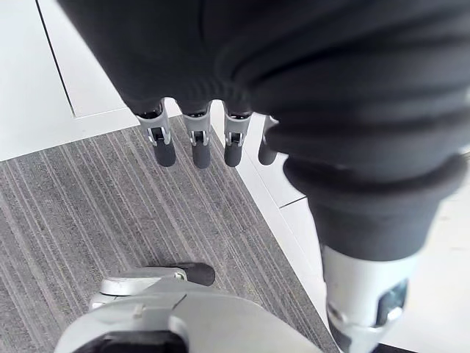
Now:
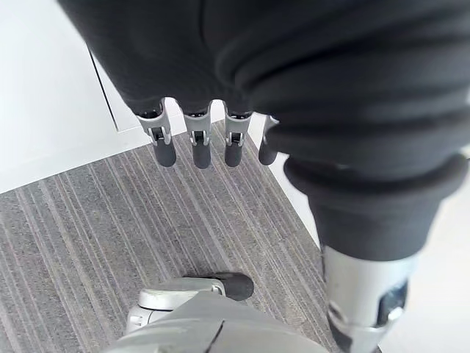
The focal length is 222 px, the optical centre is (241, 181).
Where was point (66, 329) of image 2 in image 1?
[16, 324]
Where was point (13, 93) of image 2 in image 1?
out of view
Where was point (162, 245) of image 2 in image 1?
[123, 237]
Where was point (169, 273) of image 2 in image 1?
[129, 264]
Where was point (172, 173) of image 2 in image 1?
[135, 164]
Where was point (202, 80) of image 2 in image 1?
on the gripper
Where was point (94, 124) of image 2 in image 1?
[49, 109]
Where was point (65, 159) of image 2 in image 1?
[15, 144]
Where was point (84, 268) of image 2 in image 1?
[36, 261]
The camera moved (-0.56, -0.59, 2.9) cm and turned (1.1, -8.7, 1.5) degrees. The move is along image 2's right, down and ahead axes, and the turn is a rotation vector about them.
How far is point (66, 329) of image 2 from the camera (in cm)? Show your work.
Same point in image 1: (16, 324)
Lens distortion: too large to triangulate
Estimated depth ≈ 45.6 cm
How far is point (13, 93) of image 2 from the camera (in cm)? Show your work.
Same point in image 1: out of view, so can't triangulate
Estimated depth ≈ 31.2 cm
